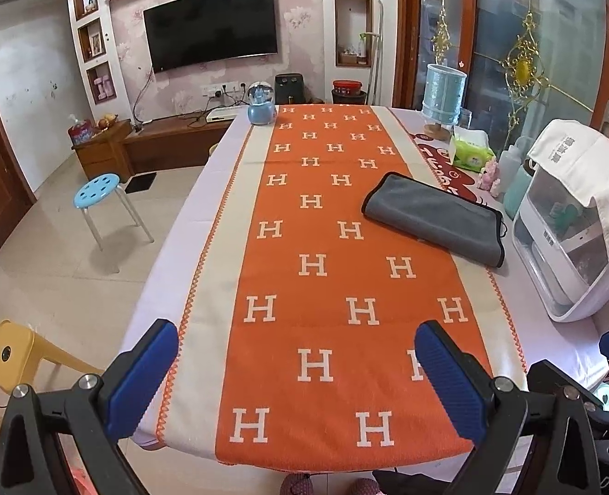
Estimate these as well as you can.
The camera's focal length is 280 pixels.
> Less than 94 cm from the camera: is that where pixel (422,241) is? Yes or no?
yes
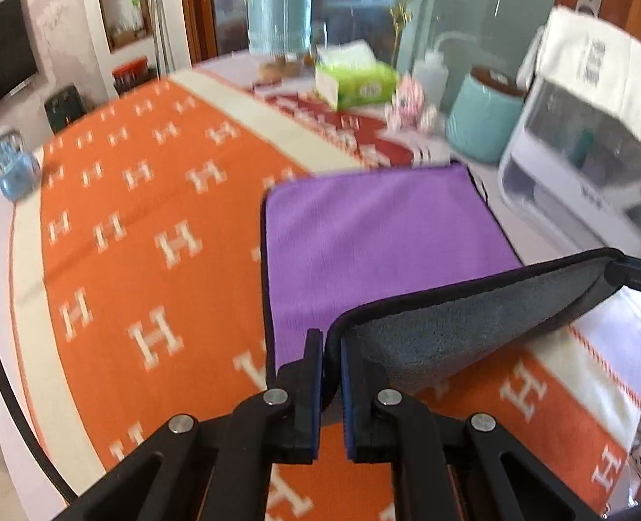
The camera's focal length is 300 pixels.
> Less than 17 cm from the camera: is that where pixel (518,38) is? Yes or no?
no
